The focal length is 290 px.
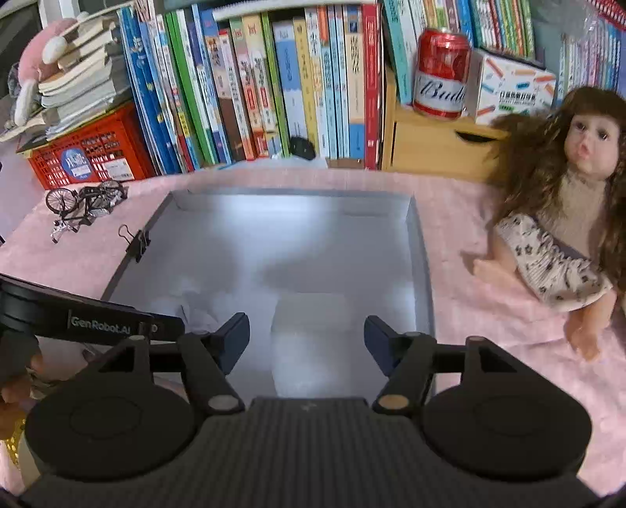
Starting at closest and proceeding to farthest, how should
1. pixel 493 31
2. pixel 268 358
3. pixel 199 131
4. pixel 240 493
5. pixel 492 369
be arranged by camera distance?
pixel 240 493 → pixel 492 369 → pixel 268 358 → pixel 493 31 → pixel 199 131

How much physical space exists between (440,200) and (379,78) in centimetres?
16.7

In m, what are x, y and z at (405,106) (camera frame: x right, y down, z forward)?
(0.126, -0.189, 0.336)

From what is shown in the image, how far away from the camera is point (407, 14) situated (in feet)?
0.849

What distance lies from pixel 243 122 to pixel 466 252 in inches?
13.46

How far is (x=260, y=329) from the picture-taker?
239mm

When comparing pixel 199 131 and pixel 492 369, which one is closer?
pixel 492 369

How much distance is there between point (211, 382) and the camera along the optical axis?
2.50 inches

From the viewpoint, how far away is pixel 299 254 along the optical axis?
0.290m

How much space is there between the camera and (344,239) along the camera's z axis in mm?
299

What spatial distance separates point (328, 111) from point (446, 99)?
16.3 centimetres

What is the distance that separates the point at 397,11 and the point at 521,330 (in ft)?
1.239

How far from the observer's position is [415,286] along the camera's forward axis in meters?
0.250

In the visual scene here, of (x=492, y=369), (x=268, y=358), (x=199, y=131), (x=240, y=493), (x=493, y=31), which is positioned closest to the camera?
(x=240, y=493)

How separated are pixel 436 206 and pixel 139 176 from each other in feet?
1.474

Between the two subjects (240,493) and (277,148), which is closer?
(240,493)

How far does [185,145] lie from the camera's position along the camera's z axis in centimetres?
40.5

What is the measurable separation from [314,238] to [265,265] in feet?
0.191

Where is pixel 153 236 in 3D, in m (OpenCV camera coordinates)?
(-0.184, -0.015, 0.309)

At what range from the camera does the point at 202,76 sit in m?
0.335

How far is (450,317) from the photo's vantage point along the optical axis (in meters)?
0.232

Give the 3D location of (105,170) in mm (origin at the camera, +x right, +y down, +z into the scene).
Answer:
(-368, -142, 416)
